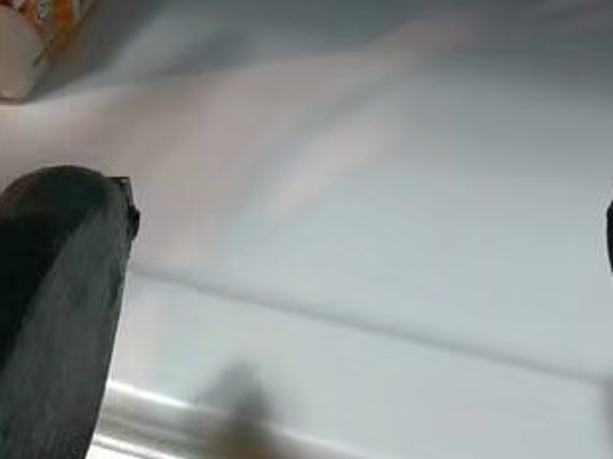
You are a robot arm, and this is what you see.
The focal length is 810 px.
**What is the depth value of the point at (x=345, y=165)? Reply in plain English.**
It's roughly 20.7 cm from the lens.

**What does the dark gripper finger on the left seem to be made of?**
Dark rubber or plastic

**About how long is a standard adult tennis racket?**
About 27 inches (69 cm)

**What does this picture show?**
Dark gripper fingers reach over a smooth, pale, shiny surface, with part of an orange and white item in the top left corner.

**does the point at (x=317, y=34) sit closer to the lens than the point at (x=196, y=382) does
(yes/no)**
no

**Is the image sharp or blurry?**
It is rather soft and blurry, with little fine detail.

